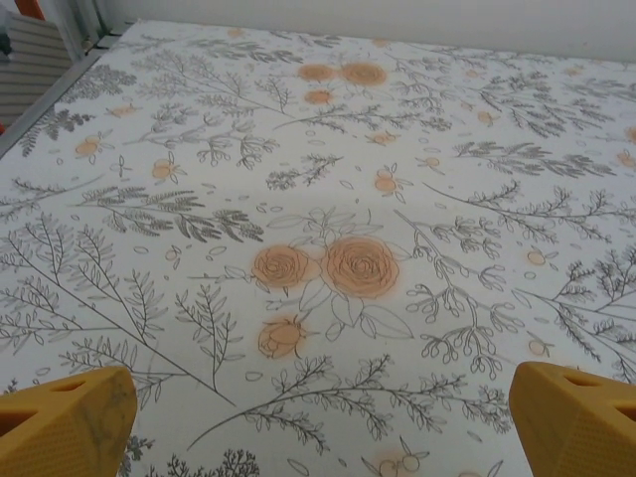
Using depth, how far is the spot at pixel (x=162, y=431) from the spot at pixel (x=239, y=456)? A rough figure will do.
Somewhere around 3 cm.

the depth at the spot at pixel (x=364, y=317)? A rough figure will do.
19 cm or so.

Say the depth of the spot at pixel (x=162, y=431). A rough figure will do.
15 cm, roughly.

How much extra depth does the spot at pixel (x=353, y=318) have over the spot at pixel (x=239, y=456)? A rough figure will do.
Roughly 4 cm.

Compare the depth of the spot at pixel (x=471, y=451) and the spot at pixel (x=237, y=39). Which is farther?
The more distant is the spot at pixel (x=237, y=39).

How far off is the spot at pixel (x=111, y=247) from whoever took this picture? A rough figure will do.
It's 21 cm away.

